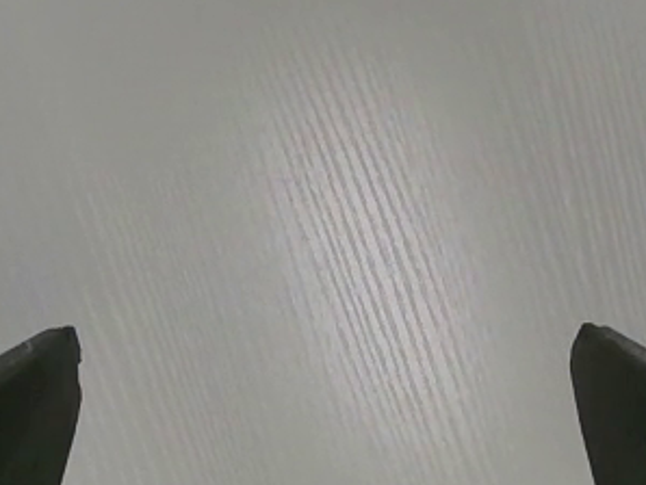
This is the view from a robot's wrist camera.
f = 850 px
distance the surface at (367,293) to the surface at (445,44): 9.7 centimetres.
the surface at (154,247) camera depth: 28.8 centimetres.
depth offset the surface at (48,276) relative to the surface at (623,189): -7.3 centimetres.
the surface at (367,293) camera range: 31.6 centimetres.
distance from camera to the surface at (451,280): 32.7 centimetres.
